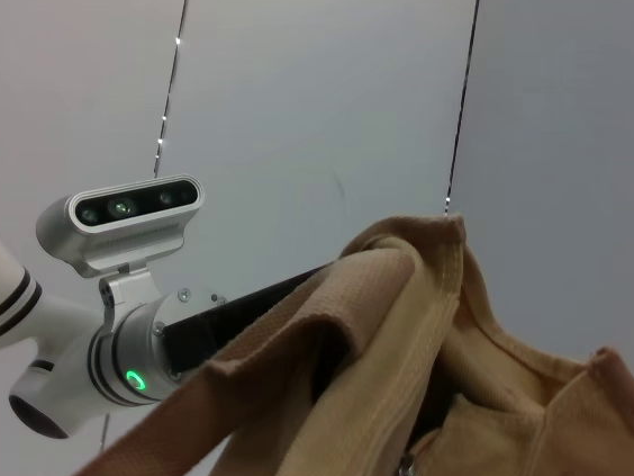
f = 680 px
Input: At what distance from the camera does pixel (534,227) appear in cm? Number only.
Output: 78
Input: Out of pixel (129,281) and pixel (168,26), which one is the farther away?
Output: pixel (168,26)
Input: which one closer to camera, pixel (64,231) or pixel (52,441)?
Output: pixel (64,231)
Input: distance from camera to pixel (533,292) in cm? Number only.
Output: 77
Input: In this picture, how far from the camera is pixel (197,302) in cm? Number only.
Output: 34
